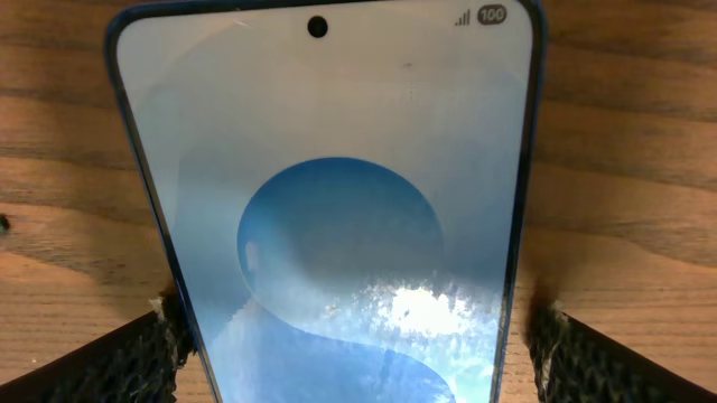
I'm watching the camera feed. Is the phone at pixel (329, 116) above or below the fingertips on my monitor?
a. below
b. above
b.
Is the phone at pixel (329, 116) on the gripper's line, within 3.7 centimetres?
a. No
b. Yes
a.
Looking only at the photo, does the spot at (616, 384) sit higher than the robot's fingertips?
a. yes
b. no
b.
